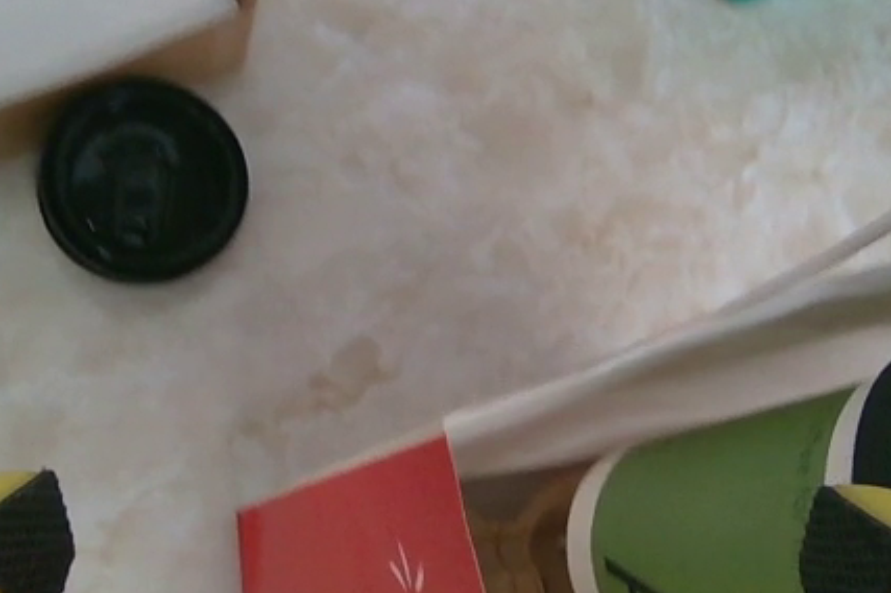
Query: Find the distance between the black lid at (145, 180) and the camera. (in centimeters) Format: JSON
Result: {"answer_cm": 37.0}
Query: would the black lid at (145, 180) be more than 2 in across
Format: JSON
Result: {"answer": true}
